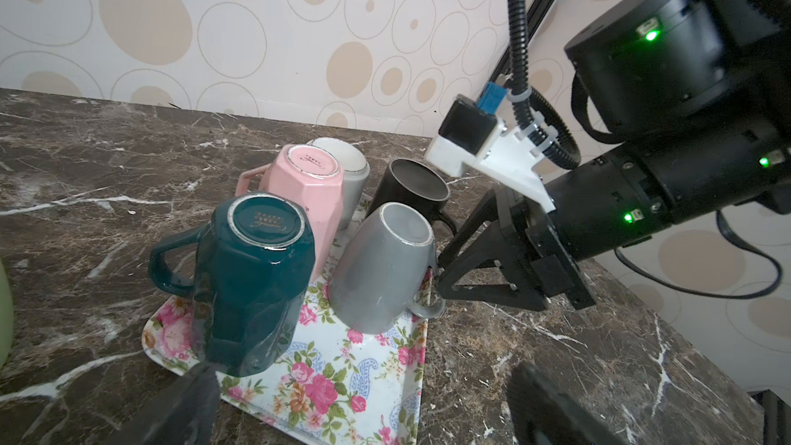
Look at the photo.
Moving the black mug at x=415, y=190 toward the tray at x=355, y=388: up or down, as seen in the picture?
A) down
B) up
A
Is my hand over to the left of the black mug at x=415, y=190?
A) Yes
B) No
A
